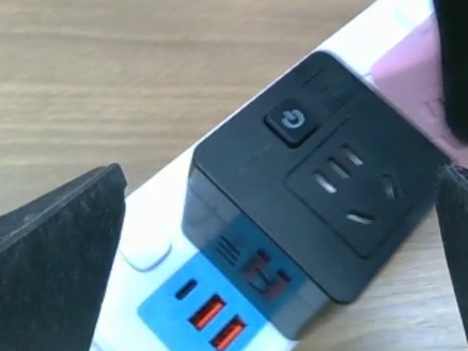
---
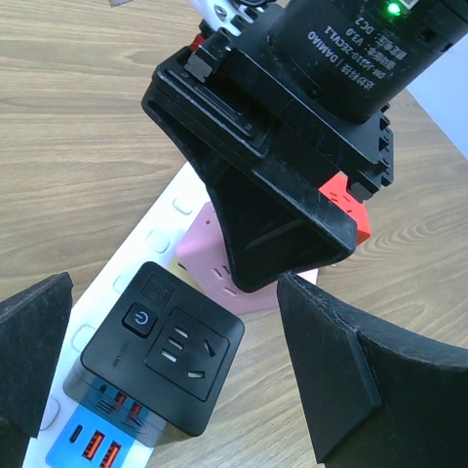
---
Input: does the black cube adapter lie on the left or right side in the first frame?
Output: right
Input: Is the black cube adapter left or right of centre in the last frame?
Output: left
